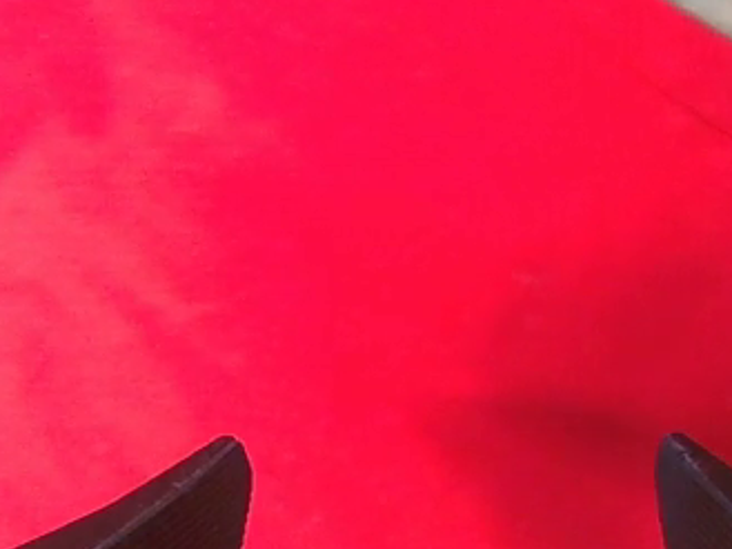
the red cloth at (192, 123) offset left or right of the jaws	left 54 mm
